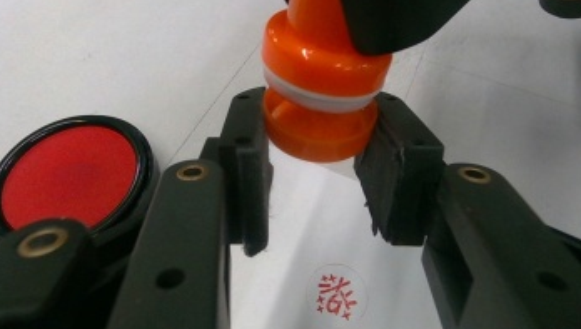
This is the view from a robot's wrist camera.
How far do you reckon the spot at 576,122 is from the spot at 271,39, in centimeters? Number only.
19.0

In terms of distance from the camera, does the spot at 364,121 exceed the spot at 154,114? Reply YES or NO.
NO

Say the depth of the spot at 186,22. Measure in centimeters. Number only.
22.6

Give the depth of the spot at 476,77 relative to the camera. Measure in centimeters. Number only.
20.4

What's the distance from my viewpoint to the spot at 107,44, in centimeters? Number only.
21.4

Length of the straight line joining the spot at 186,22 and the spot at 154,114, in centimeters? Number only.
7.6

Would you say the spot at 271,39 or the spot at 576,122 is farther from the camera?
spot at 576,122

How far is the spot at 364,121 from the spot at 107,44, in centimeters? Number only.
19.3

